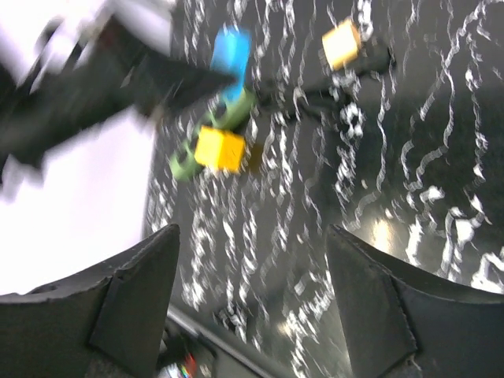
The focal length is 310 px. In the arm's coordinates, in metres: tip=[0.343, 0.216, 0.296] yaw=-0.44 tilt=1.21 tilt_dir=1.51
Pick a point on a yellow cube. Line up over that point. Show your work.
Yellow cube: at (219, 147)
Where the gripper would land: (426, 240)
Offset right in the image ~ -0.282 m
Offset up in the image ~ 0.161 m
Image right, in the arm's axes = (cos(yaw), sin(yaw)) = (cos(-0.44), sin(-0.44)) = (0.905, -0.426)
Image up, in the arm's axes = (-sin(yaw), cos(yaw)) = (0.426, 0.905)
Move = offset right * image right + offset up * image up = -0.282 * (0.905, -0.426) + 0.161 * (0.426, 0.905) = (-0.187, 0.266) m
Goal = tip + move = (0.343, 0.216) + (-0.187, 0.266) = (0.156, 0.482) m
Distance to move = sqrt((-0.187)**2 + 0.266**2) = 0.325 m
Lined up to begin with (within 0.02 m)? 0.325 >= 0.02, so no
